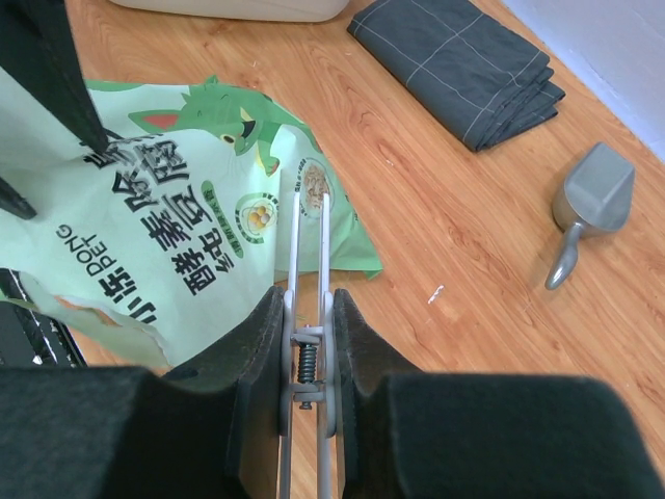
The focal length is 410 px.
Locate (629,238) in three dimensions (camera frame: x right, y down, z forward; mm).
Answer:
(363, -10, 483)

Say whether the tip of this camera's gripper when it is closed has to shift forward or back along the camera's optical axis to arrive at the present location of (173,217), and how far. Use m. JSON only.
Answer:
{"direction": "forward", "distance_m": 0.079}

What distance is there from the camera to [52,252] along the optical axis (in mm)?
195

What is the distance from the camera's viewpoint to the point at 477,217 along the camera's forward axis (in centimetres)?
45.2

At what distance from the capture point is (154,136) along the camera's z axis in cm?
24.3

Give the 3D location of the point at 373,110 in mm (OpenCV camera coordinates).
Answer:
(53, -163, 482)

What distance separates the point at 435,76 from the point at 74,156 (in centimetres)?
41.9

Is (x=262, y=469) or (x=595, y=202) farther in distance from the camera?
(x=595, y=202)

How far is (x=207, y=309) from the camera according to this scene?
0.219 m

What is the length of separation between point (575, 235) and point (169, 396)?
473mm

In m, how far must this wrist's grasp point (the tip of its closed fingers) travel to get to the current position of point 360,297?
0.244

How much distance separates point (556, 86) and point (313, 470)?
55.0 cm

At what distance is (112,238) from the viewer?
0.203m

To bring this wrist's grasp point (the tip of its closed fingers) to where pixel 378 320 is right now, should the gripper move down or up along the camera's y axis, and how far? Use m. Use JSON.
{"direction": "down", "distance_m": 0.050}

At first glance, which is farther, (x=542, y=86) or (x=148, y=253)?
(x=542, y=86)

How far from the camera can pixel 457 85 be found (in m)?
0.490

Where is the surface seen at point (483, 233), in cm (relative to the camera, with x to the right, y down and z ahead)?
(17.0, -1.5, 44.5)

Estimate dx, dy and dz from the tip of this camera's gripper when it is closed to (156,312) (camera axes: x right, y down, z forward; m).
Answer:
(-0.079, 0.013, 0.049)

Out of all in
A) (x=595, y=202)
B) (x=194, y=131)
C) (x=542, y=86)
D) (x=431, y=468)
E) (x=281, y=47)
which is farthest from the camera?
(x=542, y=86)

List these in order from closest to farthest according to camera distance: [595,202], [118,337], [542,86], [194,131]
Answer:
[118,337] < [194,131] < [595,202] < [542,86]

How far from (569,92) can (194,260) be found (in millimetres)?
584

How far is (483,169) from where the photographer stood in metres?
0.480

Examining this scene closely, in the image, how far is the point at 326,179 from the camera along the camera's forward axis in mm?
341

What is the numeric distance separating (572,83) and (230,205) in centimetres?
55.3

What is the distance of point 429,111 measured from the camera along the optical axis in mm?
496

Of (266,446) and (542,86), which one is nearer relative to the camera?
(266,446)

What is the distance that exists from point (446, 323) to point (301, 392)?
0.299 meters
